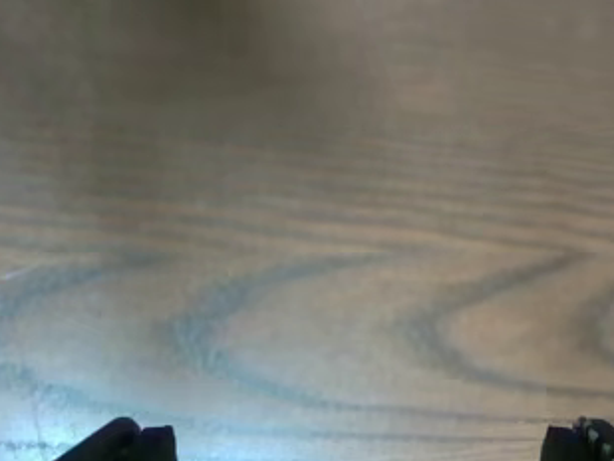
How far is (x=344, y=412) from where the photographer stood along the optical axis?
303mm

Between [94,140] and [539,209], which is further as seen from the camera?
[539,209]

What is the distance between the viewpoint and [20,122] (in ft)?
0.910

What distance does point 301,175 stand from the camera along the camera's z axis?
30.4 centimetres

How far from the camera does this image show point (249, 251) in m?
0.296

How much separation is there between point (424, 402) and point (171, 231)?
0.475ft

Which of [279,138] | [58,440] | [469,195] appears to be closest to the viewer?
[58,440]

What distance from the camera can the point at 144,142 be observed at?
289mm

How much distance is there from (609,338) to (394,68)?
185 mm

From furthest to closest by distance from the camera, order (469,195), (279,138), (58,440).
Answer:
(469,195)
(279,138)
(58,440)

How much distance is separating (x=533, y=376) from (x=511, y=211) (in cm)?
8.6

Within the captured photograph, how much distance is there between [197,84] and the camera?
0.295 m

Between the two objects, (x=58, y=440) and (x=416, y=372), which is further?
(x=416, y=372)

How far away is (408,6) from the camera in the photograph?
32.1 centimetres

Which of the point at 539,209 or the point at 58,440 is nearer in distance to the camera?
the point at 58,440

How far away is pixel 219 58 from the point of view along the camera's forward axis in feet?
0.978

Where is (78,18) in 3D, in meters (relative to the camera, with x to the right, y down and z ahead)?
(-0.098, -0.091, 0.285)

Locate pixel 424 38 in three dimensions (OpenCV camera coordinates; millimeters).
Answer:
(60, -97, 322)

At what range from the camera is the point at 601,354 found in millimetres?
336

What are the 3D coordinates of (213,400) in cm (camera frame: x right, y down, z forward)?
(-4.1, 7.5, 28.9)

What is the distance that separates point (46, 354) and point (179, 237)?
0.236 feet

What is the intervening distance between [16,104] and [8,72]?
14 mm

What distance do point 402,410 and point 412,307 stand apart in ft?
0.164
